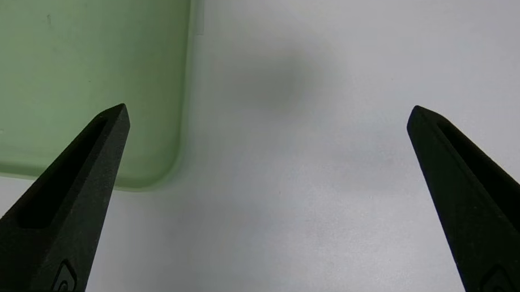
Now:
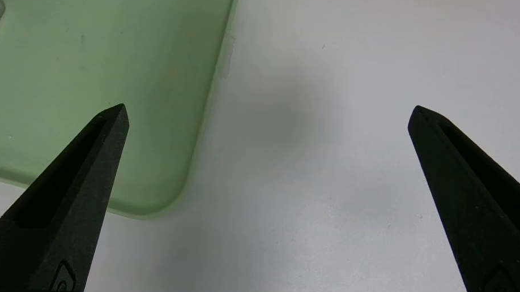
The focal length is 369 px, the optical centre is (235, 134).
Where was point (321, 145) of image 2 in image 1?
[311, 89]
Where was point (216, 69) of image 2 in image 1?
[190, 26]
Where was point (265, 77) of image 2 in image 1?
[243, 26]
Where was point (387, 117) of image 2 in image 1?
[378, 47]
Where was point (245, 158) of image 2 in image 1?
[236, 114]
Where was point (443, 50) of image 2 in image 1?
out of view
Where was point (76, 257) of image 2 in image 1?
on the gripper
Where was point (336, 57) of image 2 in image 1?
out of view
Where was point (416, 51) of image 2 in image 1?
out of view
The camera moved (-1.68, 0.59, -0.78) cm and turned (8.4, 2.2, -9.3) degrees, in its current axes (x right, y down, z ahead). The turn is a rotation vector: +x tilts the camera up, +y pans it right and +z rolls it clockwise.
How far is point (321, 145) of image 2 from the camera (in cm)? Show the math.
Same point in image 1: (311, 89)
Lens distortion: small
With the camera's turn undone = (311, 89) rotated by (-8.4, -2.2, 9.3) degrees = (298, 155)
Disparity in x = 298 - 321 = -23 px
Pixels from centre = 298 - 235 = 63 px
Depth = (focal length * move right - pixels from centre * move ahead) / disparity = (369 * (-1.68) - 63 * (-0.78)) / (-23) = (-619.92 - (-49.14)) / (-23) = -570.78 / (-23) = 24.8 cm
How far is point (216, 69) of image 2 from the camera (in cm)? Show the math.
Same point in image 1: (190, 26)
Lens distortion: small
With the camera's turn undone = (190, 26) rotated by (-8.4, -2.2, 9.3) degrees = (191, 75)
Disparity in x = 191 - 216 = -25 px
Pixels from centre = 191 - 235 = -44 px
Depth = (focal length * move right - pixels from centre * move ahead) / disparity = (369 * (-1.68) - (-44) * (-0.78)) / (-25) = (-619.92 - 34.32) / (-25) = -654.24 / (-25) = 26.2 cm
